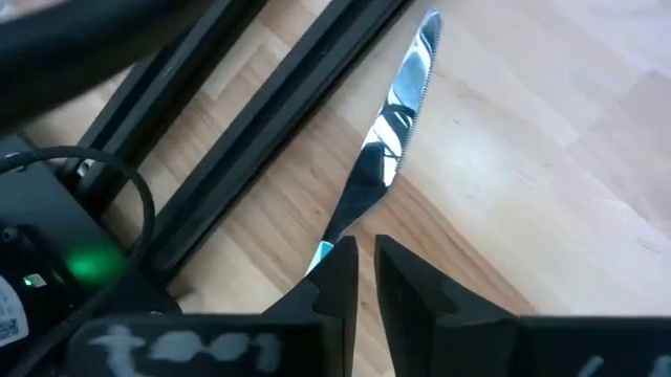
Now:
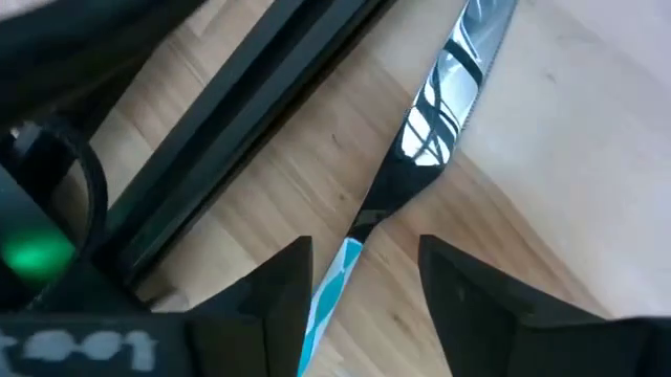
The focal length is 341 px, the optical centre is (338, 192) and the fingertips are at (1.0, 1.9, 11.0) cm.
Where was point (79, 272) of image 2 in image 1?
[131, 276]
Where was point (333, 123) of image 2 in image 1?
[310, 158]
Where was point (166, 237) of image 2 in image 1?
[186, 248]
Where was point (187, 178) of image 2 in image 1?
[204, 202]
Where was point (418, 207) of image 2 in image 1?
[373, 216]
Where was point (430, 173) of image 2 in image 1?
[380, 190]
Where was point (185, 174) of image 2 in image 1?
[205, 198]
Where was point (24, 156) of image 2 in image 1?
[88, 188]
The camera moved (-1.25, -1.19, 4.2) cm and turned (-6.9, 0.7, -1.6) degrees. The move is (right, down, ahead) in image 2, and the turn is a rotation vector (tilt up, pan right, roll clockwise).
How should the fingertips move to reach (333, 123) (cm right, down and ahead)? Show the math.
In image 1: (310, 158)
Lens distortion: small
Corrected for the turn = (310, 158) rotated by (6.9, -0.7, 1.6) degrees = (307, 115)
Disparity in x = 307 - 333 = -26 px
Pixels from centre = 307 - 338 = -31 px
Depth = (focal length * move right - pixels from centre * move ahead) / disparity = (341 * (-1.25) - (-31) * 4.2) / (-26) = (-426.25 - (-130.2)) / (-26) = -296.05 / (-26) = 11.4 cm
Right of the camera = (x - centre x) * depth / focal length = (333 - 338) * 11.4 / 341 = -0.2 cm
Down from the camera = (y - centre y) * depth / focal length = (123 - 192) * 11.4 / 341 = -2.3 cm
From the fingertips = (right, down, depth) - fingertips = (-0.2, -2.3, 11.4) - (1.0, 1.9, 11.0) = (-1.2, -4.2, 0.4) cm
Between the fingers? no
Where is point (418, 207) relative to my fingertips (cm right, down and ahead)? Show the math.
In image 1: (373, 216)
Lens distortion: small
Corrected for the turn = (373, 216) rotated by (6.9, -0.7, 1.6) degrees = (369, 176)
Disparity in x = 369 - 418 = -49 px
Pixels from centre = 369 - 338 = 31 px
Depth = (focal length * move right - pixels from centre * move ahead) / disparity = (341 * (-1.25) - 31 * 4.2) / (-49) = (-426.25 - 130.2) / (-49) = -556.45 / (-49) = 11.4 cm
Right of the camera = (x - centre x) * depth / focal length = (418 - 338) * 11.4 / 341 = 2.7 cm
Down from the camera = (y - centre y) * depth / focal length = (207 - 192) * 11.4 / 341 = 0.5 cm
From the fingertips = (right, down, depth) - fingertips = (2.7, 0.5, 11.4) - (1.0, 1.9, 11.0) = (1.7, -1.4, 0.4) cm
Between the fingers? maybe
